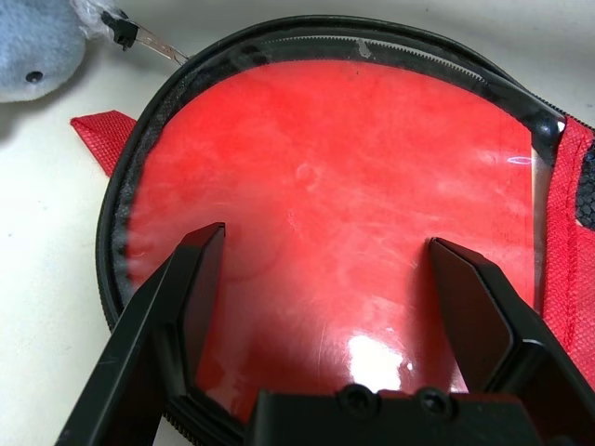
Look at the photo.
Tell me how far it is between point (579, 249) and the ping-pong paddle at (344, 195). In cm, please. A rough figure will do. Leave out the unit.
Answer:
9
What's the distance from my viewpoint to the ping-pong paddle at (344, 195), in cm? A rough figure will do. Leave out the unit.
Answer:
13
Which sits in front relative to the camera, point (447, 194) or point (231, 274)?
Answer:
point (231, 274)
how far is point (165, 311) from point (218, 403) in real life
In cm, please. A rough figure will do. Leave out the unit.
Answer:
4
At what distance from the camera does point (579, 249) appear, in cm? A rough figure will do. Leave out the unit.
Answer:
13
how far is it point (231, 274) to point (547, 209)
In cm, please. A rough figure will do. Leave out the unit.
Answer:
12
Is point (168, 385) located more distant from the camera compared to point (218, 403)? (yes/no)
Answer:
no
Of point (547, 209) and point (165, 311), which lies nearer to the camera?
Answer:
point (165, 311)
